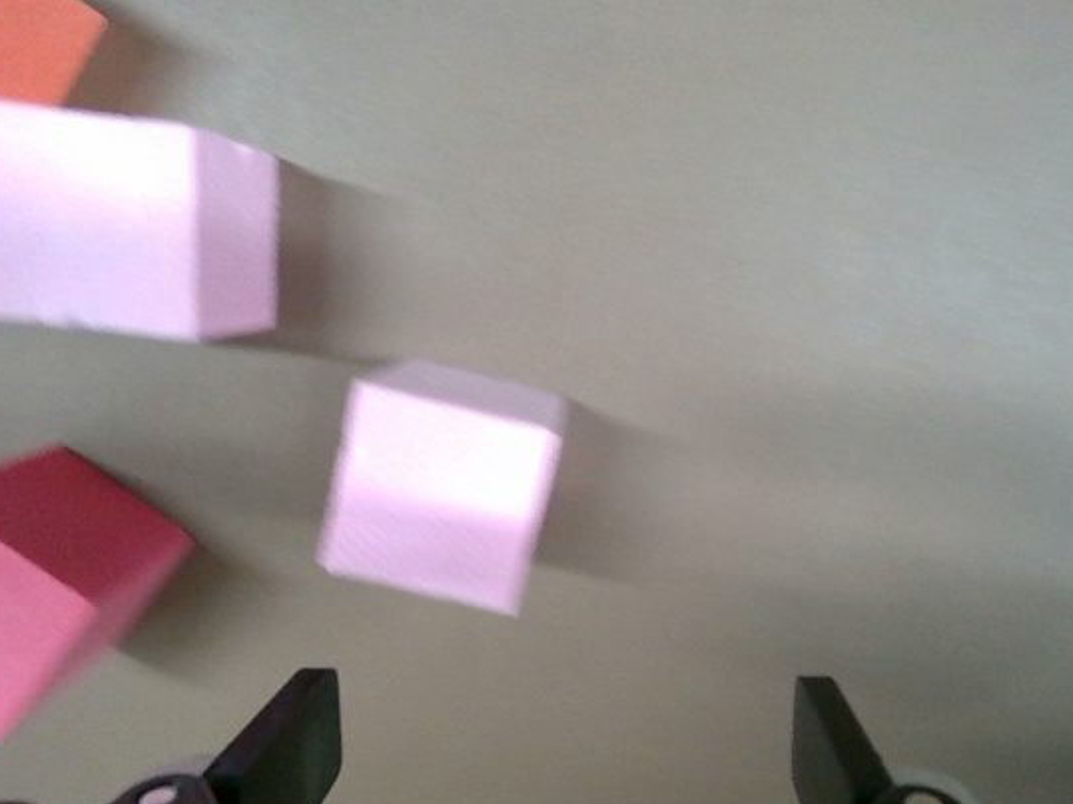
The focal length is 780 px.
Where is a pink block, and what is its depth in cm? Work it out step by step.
Pixel: (116, 224)
Edge pixels: (111, 330), (134, 120)
Span in the image = √((134 - 111)² + (330 - 120)²) = 211 px
Physical span ≈ 5.9 cm
Distance = focal length × physical span / span in the image = 780 × 5.9 / 211 = 21.8 cm
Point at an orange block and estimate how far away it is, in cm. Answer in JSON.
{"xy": [36, 34], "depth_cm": 24.2}
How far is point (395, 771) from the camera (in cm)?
31.9
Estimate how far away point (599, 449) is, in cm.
29.6
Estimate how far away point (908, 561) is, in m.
0.310
